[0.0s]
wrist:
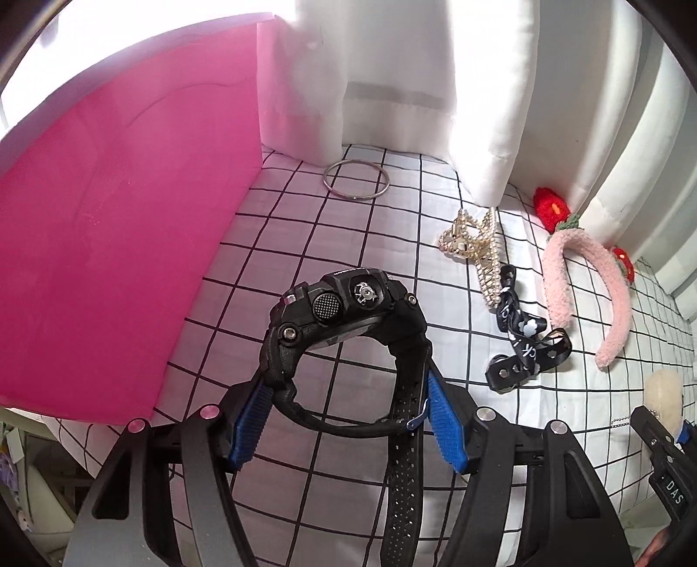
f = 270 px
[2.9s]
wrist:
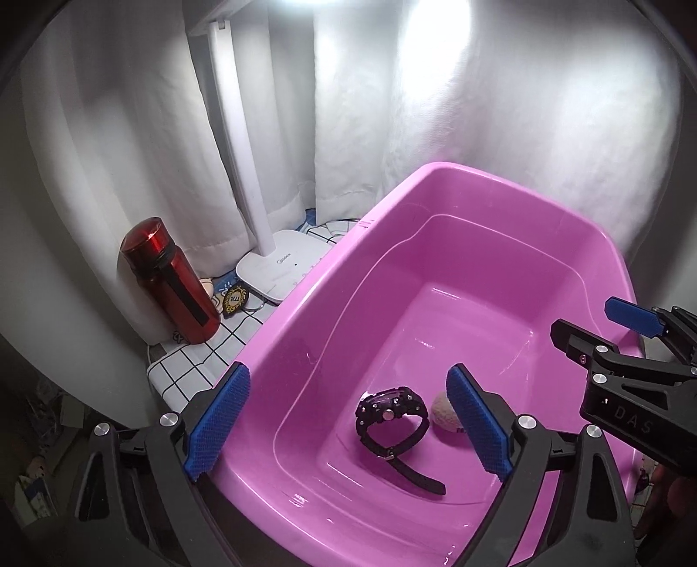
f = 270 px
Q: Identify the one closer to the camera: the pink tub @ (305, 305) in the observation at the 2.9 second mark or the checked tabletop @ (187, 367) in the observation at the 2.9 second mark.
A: In the comparison between the pink tub @ (305, 305) in the observation at the 2.9 second mark and the checked tabletop @ (187, 367) in the observation at the 2.9 second mark, the closer to the camera is the pink tub.
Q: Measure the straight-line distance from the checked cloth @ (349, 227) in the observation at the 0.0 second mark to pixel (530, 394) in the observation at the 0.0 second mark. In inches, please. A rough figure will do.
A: The real-world distance between the checked cloth @ (349, 227) in the observation at the 0.0 second mark and pixel (530, 394) in the observation at the 0.0 second mark is approximately 8 inches.
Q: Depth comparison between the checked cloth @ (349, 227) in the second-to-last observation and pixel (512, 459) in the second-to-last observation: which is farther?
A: In terms of distance to the camera, between the checked cloth @ (349, 227) in the second-to-last observation and pixel (512, 459) in the second-to-last observation the larger belongs to the checked cloth @ (349, 227) in the second-to-last observation.
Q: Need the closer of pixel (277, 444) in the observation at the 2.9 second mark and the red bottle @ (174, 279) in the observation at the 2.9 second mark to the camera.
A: Out of pixel (277, 444) in the observation at the 2.9 second mark and the red bottle @ (174, 279) in the observation at the 2.9 second mark, closest to the camera is pixel (277, 444) in the observation at the 2.9 second mark.
